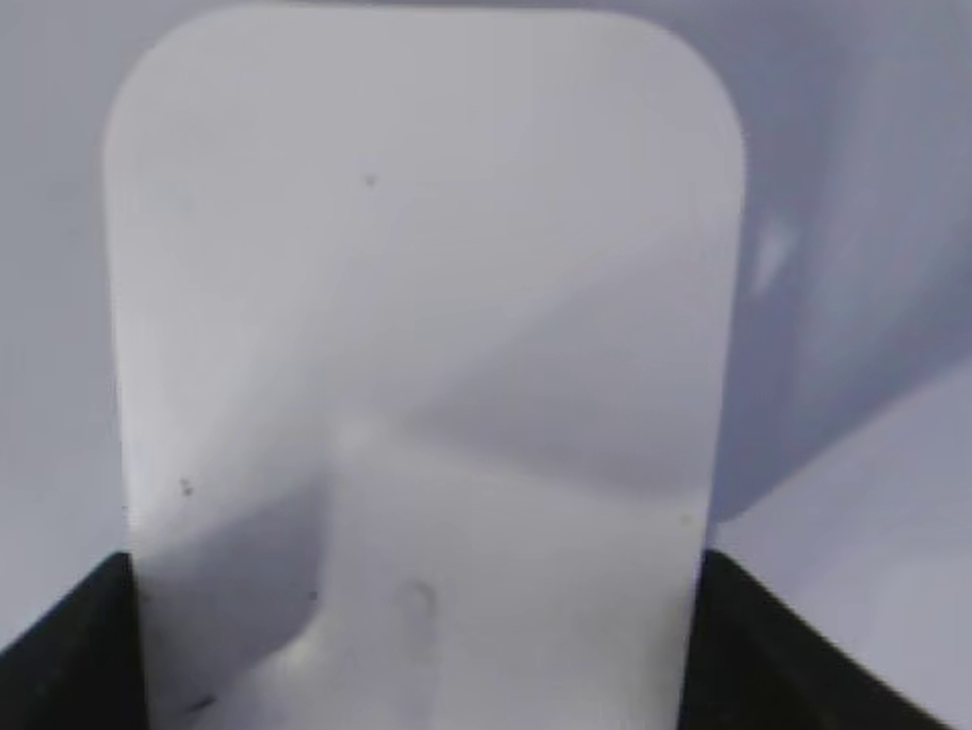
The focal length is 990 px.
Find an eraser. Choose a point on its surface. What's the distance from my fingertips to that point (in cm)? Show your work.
Where the fingertips would meet: pixel (410, 613), depth ~ 12.1 cm
Eraser: pixel (415, 421), depth ~ 10.1 cm
Ahead = object depth - fingertip depth = 10.1 - 12.1 = -2.0 cm
Right of the fingertips ~ 0.1 cm
Down from the fingertips ~ -2.4 cm
Total distance = sqrt(ahead**2 + right**2 + down**2) = sqrt((-2.0)**2 + 0.1**2 + (-2.4)**2) = 3.1 cm
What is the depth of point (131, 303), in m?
0.097
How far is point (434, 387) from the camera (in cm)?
10.0
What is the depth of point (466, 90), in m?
0.094
